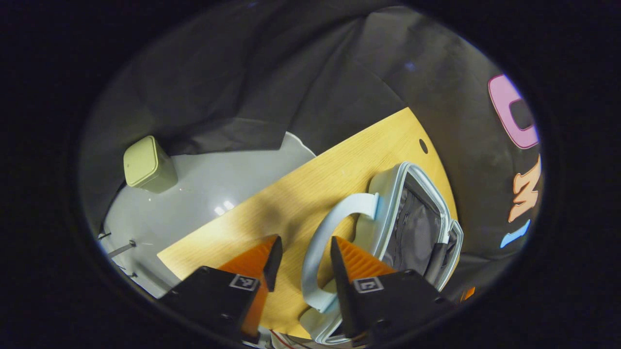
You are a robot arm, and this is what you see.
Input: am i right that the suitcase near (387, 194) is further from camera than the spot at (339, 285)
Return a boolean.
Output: True
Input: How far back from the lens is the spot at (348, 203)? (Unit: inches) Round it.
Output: Looks like 6 inches.
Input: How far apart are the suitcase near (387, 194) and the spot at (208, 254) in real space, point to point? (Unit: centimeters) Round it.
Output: 23 centimeters or so.
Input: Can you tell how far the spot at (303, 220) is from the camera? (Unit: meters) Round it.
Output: 0.18 meters.
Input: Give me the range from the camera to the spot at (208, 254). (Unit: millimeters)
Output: Roughly 124 millimeters.
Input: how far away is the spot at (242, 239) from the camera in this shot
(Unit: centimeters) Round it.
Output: Estimated at 15 centimeters.
